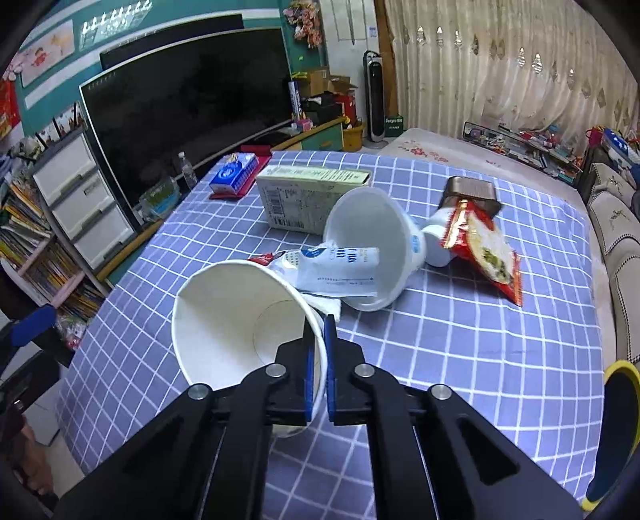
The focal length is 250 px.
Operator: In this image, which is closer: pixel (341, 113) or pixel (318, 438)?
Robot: Going with pixel (318, 438).
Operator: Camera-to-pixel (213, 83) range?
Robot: I'd say 45.6 inches.
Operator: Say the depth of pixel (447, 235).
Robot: About 7.7 inches from the camera.
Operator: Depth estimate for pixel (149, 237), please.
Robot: That's 41.5 inches.
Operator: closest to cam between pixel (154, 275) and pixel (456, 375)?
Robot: It looks like pixel (456, 375) is nearer.
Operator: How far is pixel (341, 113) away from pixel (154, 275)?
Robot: About 83.0 inches, straight-line.
